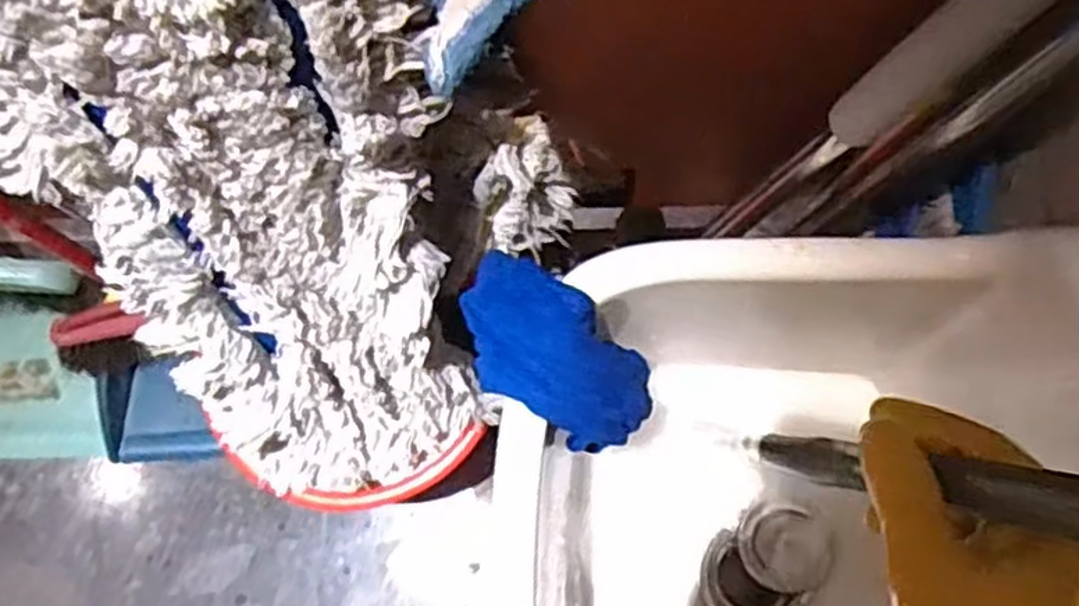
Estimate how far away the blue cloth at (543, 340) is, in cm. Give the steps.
Edge pixels: (463, 292), (648, 418)
Actual span ~ 15.9 cm
Apparent span = sqrt((648 - 463)**2 + (418 - 292)**2) = 224 px
Focal length ~ 920 px
Distance from the camera = focal length * actual span / apparent span = 920 * 15.9 / 224 = 65.3 cm
